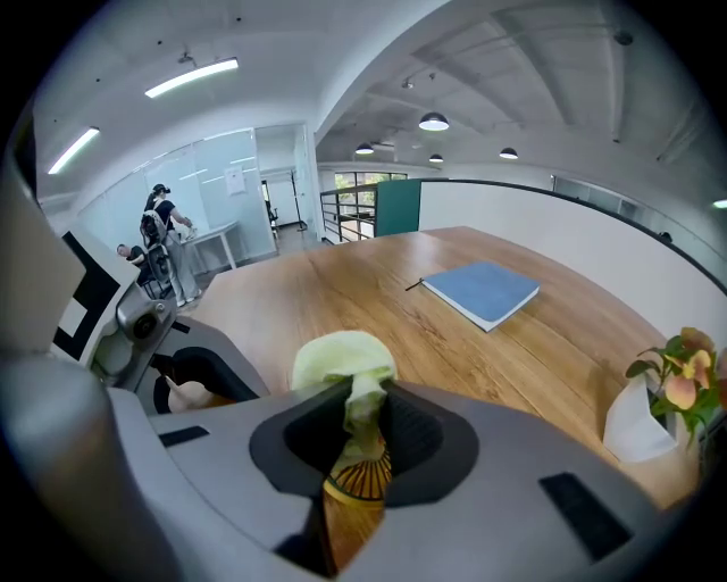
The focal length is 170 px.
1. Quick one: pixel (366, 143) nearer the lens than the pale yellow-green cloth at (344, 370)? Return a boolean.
false
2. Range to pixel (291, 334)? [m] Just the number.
0.213
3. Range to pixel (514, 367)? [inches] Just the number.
6.0
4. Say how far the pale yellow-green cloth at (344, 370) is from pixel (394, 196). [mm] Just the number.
1389
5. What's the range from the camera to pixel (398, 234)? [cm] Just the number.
58.9
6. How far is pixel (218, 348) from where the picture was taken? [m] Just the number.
0.109
